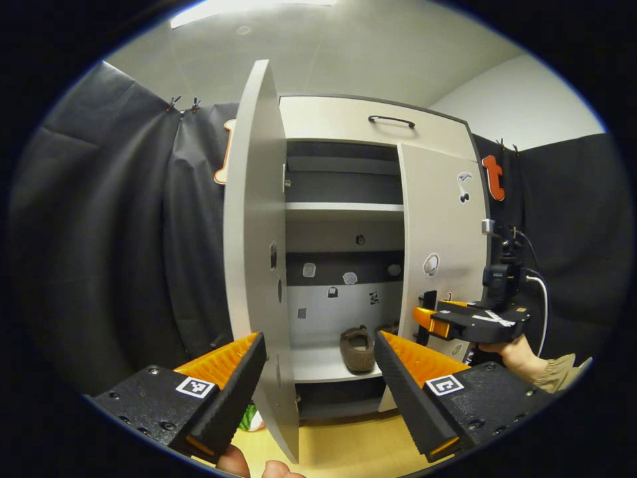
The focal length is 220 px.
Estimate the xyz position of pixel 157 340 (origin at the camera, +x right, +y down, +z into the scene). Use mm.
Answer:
(-544, 383, 480)

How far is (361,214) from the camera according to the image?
0.509 metres

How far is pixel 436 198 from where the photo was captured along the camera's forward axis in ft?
1.353

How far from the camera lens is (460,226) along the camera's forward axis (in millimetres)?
414

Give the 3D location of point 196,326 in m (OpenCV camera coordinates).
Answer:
(-0.455, 0.367, 0.629)

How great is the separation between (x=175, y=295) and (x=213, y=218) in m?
0.343

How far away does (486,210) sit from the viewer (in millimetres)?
422

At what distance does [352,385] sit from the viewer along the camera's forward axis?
58.0 centimetres

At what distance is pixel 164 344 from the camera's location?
0.507 metres

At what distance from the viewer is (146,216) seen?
513mm

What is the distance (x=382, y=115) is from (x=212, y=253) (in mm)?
696

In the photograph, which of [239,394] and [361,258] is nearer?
[239,394]

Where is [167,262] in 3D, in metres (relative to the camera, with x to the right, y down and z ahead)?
(-0.518, 0.089, 0.591)

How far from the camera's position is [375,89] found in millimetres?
1423

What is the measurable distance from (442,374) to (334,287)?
2.032 ft

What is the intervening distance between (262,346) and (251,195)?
12.9 cm

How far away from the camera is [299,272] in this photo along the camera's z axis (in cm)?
67.3

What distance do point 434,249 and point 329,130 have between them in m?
0.370

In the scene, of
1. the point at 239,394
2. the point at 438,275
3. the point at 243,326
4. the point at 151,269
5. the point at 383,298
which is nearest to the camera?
the point at 239,394

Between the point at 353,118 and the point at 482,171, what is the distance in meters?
0.376

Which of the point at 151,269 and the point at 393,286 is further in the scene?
the point at 393,286

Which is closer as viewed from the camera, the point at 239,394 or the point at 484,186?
the point at 239,394

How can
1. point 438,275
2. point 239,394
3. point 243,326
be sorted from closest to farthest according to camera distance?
point 239,394 → point 243,326 → point 438,275
